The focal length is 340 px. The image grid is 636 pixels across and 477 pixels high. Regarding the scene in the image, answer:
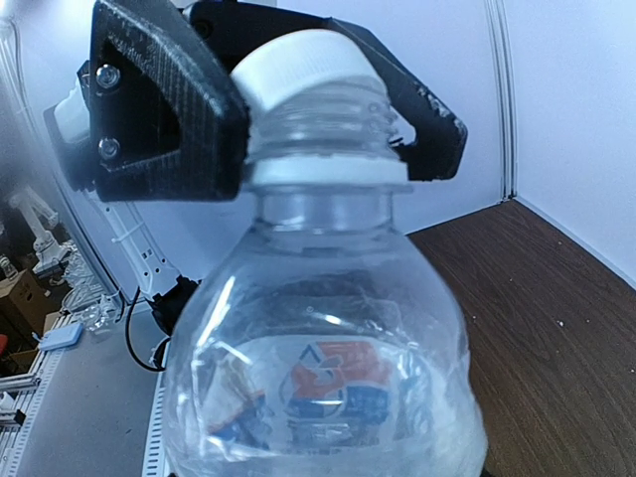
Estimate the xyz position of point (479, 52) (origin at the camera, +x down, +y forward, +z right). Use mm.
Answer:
(-400, 604, 340)

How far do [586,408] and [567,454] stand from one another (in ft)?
0.22

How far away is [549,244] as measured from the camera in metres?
0.56

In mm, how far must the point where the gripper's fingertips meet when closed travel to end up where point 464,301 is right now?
480

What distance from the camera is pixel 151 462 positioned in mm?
368

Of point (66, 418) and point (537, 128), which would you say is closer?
point (66, 418)

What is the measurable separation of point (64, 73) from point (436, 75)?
75.3cm

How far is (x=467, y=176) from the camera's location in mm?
742

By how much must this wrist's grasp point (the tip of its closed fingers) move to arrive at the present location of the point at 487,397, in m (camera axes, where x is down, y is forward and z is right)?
(0.149, 0.269, 0.208)

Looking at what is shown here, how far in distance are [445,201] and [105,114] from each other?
76.8 cm

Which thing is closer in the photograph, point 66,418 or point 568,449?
point 568,449

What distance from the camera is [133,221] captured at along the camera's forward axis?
43.0cm

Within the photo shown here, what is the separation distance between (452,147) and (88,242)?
2.580 feet

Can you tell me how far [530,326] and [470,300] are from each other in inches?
4.34

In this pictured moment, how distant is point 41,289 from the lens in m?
2.17

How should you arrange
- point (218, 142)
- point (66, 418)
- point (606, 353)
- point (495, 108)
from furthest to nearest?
point (495, 108), point (66, 418), point (606, 353), point (218, 142)

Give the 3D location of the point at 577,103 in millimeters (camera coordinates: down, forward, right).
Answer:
(-242, 460, 465)

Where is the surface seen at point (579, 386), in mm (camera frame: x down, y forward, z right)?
(194, 319, 334)

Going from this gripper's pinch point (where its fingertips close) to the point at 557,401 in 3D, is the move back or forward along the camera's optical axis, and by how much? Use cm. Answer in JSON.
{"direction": "forward", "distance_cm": 22.3}

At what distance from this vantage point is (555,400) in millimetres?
318

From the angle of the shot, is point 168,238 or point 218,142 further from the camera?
point 168,238

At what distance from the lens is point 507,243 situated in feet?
1.96

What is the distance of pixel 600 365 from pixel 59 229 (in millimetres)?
1605

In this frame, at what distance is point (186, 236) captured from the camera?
2.272ft

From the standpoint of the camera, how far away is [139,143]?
0.286 feet

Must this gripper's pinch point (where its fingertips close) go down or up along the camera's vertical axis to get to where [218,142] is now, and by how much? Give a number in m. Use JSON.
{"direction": "up", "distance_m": 0.069}

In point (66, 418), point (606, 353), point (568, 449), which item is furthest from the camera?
point (66, 418)
